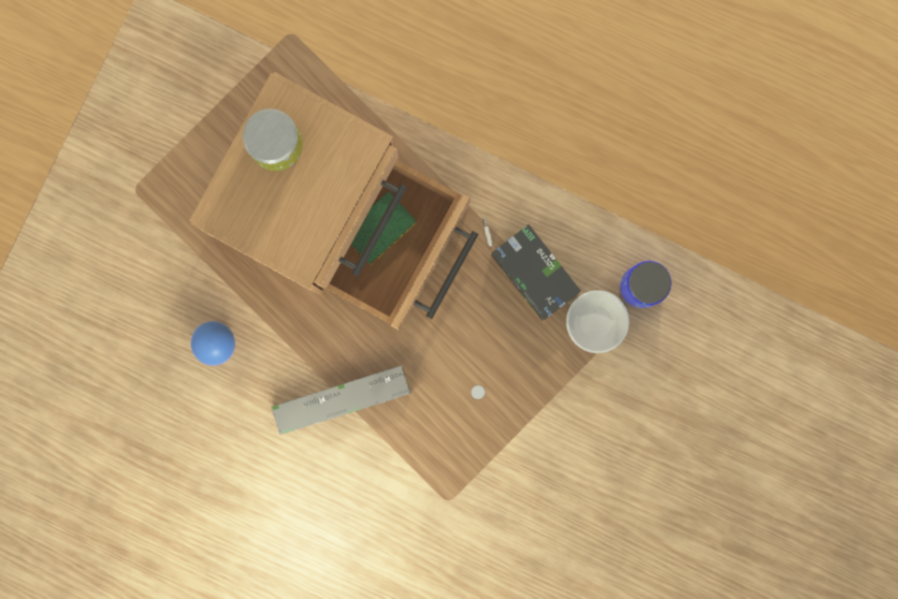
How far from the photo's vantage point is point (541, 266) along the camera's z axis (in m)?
3.139

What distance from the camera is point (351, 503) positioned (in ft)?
10.494

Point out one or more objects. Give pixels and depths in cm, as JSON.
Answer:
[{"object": "box", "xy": [535, 272], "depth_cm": 313.9}, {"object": "sponge", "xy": [390, 231], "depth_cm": 316.2}]

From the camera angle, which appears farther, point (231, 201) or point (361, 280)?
point (361, 280)

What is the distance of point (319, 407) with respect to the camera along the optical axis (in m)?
3.165

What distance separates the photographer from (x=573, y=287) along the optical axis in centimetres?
313.8

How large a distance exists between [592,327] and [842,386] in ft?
1.273

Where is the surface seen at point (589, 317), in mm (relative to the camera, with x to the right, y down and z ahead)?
(213, 28, 3204)

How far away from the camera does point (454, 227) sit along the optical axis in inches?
122.32

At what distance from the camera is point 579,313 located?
10.501 feet

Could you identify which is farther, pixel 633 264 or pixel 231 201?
pixel 633 264

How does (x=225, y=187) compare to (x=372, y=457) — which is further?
(x=372, y=457)

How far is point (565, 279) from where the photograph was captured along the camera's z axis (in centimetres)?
313.8

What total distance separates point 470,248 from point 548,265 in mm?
118

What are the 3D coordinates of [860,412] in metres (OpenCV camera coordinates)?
(0.621, 0.170, 3.204)

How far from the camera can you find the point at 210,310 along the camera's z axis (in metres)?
3.209

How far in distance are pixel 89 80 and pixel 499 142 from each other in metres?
0.758

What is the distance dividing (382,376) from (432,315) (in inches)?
4.82
